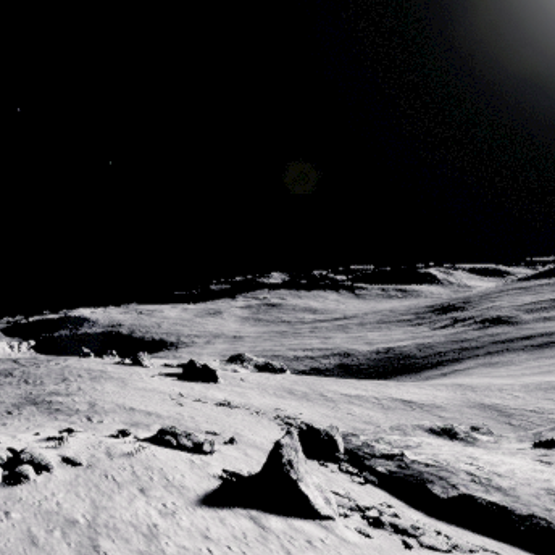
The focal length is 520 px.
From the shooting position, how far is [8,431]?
29.4 metres

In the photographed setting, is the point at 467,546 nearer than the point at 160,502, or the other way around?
the point at 160,502

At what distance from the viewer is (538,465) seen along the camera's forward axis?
37.8 metres

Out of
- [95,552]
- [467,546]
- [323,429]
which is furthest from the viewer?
[323,429]

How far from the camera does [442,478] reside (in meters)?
32.0

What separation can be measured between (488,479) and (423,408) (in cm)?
3183

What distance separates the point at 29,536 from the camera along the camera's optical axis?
14.6m

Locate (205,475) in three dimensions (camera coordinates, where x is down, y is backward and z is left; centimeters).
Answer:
(870, -2295, 334)

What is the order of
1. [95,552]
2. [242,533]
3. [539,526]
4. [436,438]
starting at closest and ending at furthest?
[95,552] → [242,533] → [539,526] → [436,438]

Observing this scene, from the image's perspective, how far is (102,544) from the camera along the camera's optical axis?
50.1ft

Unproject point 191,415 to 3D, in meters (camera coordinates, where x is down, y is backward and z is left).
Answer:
(11.17, -41.64, 7.26)

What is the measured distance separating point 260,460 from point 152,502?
11.8m

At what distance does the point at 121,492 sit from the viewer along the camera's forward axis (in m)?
19.0

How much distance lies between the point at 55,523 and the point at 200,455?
1135 centimetres

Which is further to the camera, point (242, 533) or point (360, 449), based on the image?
point (360, 449)

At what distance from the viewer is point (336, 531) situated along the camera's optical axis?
69.1 feet

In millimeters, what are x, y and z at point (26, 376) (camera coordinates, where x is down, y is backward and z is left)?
(12397, -60383, 31061)

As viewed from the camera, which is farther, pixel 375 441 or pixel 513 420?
pixel 513 420

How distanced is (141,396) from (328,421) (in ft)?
59.9

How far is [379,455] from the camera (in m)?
36.6

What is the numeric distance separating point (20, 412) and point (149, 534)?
26.6 meters

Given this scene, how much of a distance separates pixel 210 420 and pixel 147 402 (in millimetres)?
7248

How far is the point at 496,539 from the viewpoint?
2716 centimetres
